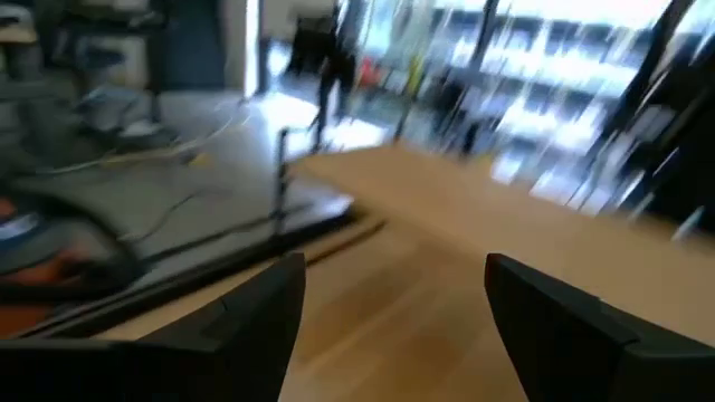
Query: Tell me how far into the scene the surface at 502,56 sits, measured from the camera. Say it as you would aloud.
Result: Two hundred sixty-five centimetres
Query: Looking at this photo, what's the depth of the surface at 585,315? Say it as you would aloud.
Result: Seven centimetres
Query: Which sits further from the lens, the surface at 396,195 or the surface at 444,336?
Result: The surface at 444,336
Query: Measured from the camera, is the surface at 584,104 farther than the surface at 409,151?
Result: Yes
